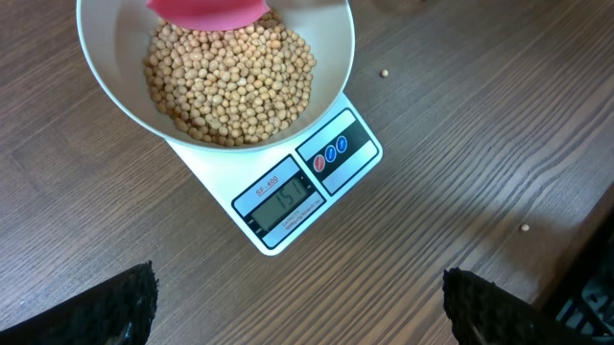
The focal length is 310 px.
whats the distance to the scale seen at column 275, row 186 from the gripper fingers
approximately 180 millimetres
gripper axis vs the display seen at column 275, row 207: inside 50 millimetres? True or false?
false
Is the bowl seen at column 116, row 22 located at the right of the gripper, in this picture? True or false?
false
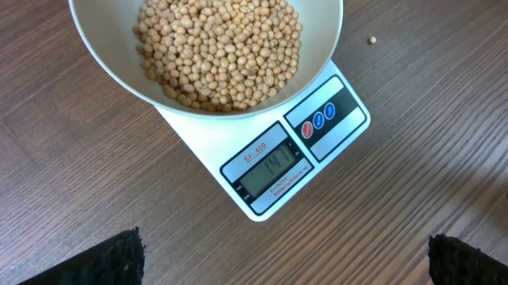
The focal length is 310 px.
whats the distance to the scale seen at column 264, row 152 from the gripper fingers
approximately 180 millimetres
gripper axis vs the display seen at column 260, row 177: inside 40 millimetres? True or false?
false
